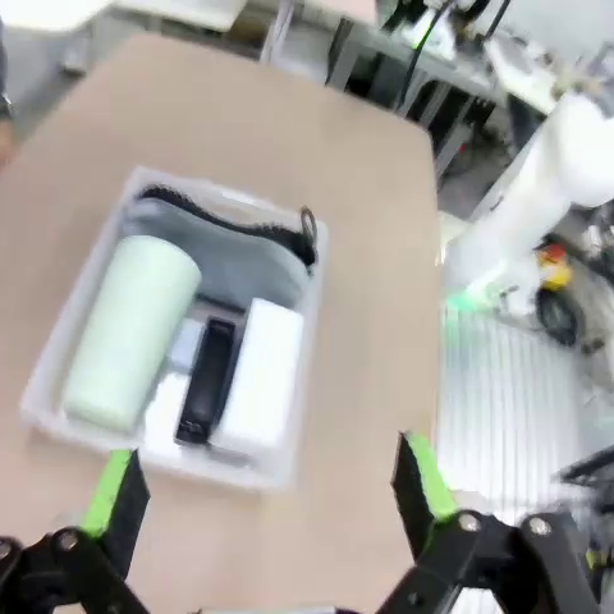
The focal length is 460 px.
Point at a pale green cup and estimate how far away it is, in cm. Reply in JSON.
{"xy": [129, 329], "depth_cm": 36.2}
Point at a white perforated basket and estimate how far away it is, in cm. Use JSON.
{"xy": [70, 344], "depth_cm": 36.7}
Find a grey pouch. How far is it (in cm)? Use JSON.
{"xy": [233, 264], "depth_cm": 42.4}
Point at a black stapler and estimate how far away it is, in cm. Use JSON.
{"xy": [207, 379], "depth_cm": 41.3}
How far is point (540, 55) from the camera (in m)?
1.80
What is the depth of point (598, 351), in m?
0.79
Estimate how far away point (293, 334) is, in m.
0.41
